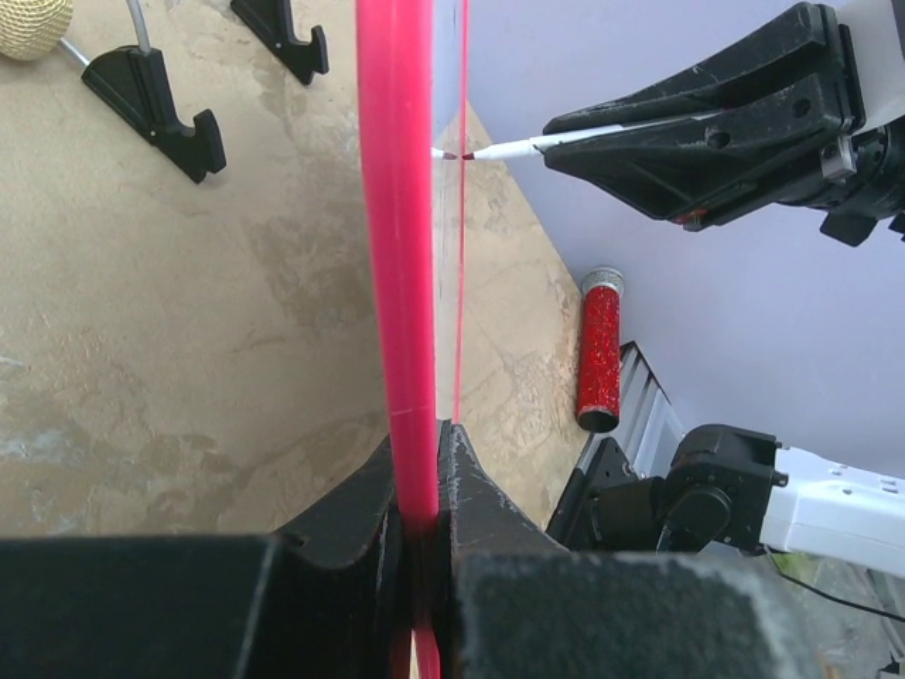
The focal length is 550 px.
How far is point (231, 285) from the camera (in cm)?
29.9
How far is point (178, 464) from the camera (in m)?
0.244
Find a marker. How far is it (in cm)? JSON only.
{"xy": [535, 144], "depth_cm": 28.4}
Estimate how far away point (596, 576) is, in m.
0.040
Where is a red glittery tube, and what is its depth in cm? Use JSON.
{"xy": [601, 289], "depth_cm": 64.2}
